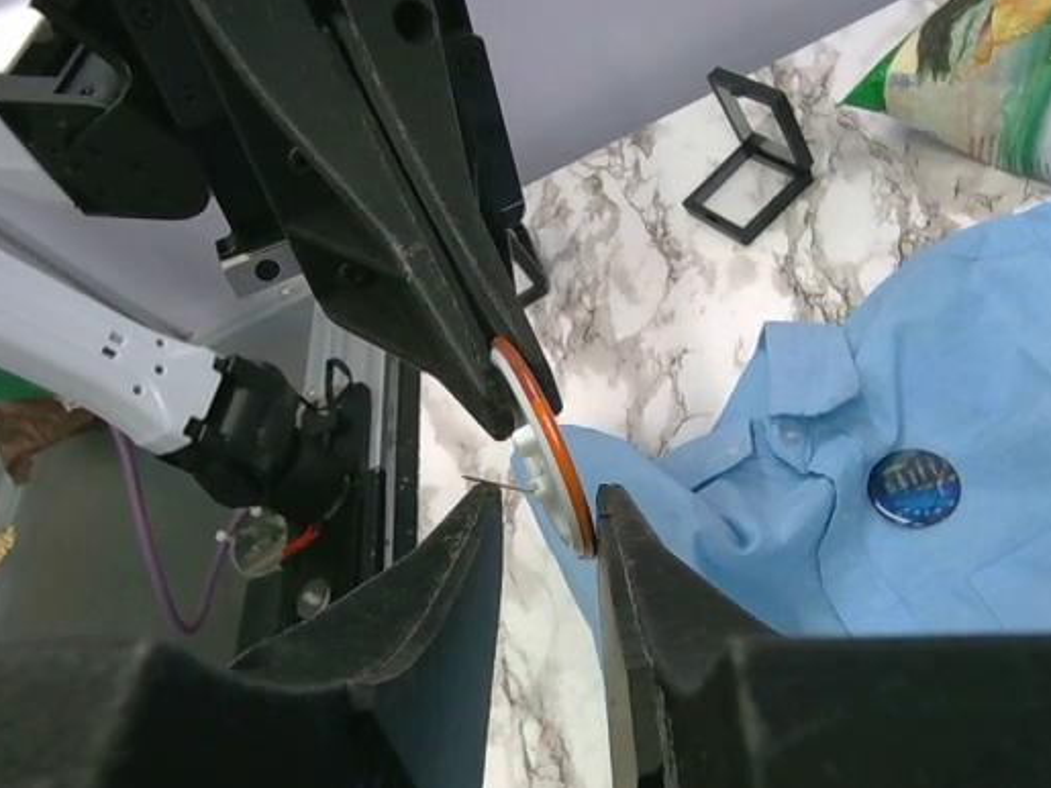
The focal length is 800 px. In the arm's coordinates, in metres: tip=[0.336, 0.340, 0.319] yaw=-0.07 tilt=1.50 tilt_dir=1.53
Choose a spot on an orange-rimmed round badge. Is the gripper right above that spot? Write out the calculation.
Orange-rimmed round badge: pixel (541, 444)
Where the gripper would land: (849, 775)
Offset right in the picture: about 0.000 m
Offset up in the picture: about 0.012 m
Picture right, in the arm's axes = (cos(yaw), sin(yaw)) = (cos(-0.07), sin(-0.07)) = (0.998, -0.070)
Picture up, in the arm's axes = (-sin(yaw), cos(yaw)) = (0.070, 0.998)
Move = offset right * picture right + offset up * picture up = 0.000 * (0.998, -0.070) + 0.012 * (0.070, 0.998) = (0.001, 0.012) m
New position = tip + move = (0.336, 0.340) + (0.001, 0.012) = (0.337, 0.352) m
Length of the move = sqrt(0.001^2 + 0.012^2) = 0.012 m
Lined up (within 0.02 m)? 0.012 < 0.02, so yes
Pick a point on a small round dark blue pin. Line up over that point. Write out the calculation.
Small round dark blue pin: pixel (913, 484)
Where the gripper would land: (849, 775)
Offset right in the picture: about 0.061 m
Offset up in the picture: about 0.127 m
Picture right, in the arm's axes = (cos(yaw), sin(yaw)) = (cos(-0.07), sin(-0.07)) = (0.998, -0.070)
Picture up, in the arm's axes = (-sin(yaw), cos(yaw)) = (0.070, 0.998)
Move = offset right * picture right + offset up * picture up = 0.061 * (0.998, -0.070) + 0.127 * (0.070, 0.998) = (0.070, 0.122) m
New position = tip + move = (0.336, 0.340) + (0.070, 0.122) = (0.406, 0.462) m
Length of the move = sqrt(0.070^2 + 0.122^2) = 0.141 m
Lined up before moving (within 0.02 m)? 0.141 >= 0.02, so no
